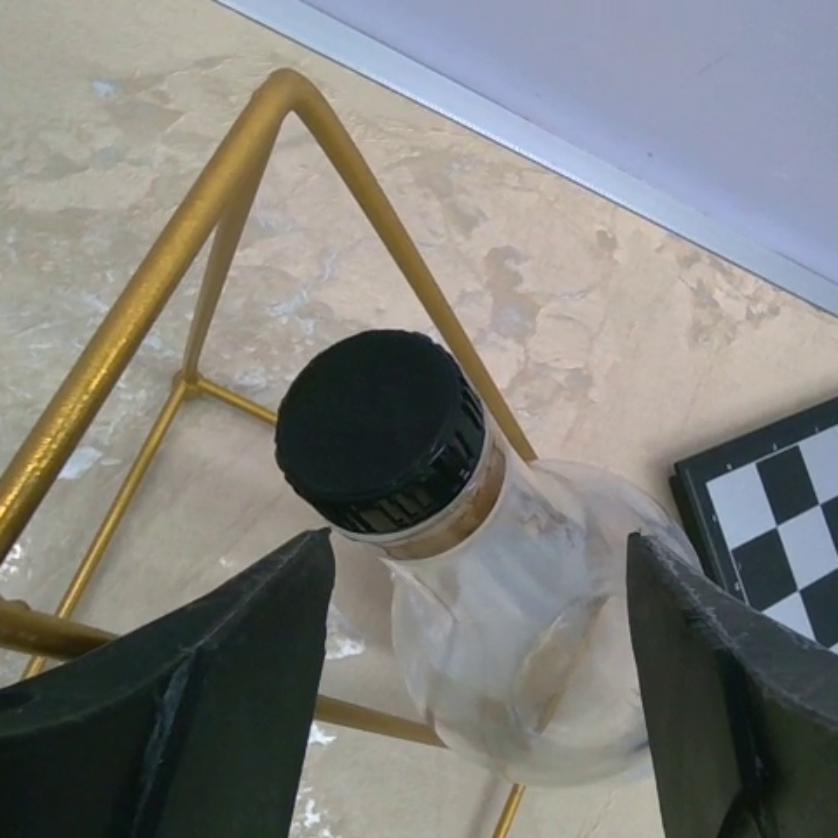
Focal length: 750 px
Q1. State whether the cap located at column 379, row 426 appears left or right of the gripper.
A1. left

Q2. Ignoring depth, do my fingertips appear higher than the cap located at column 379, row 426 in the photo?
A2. no

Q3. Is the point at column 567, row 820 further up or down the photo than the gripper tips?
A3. down

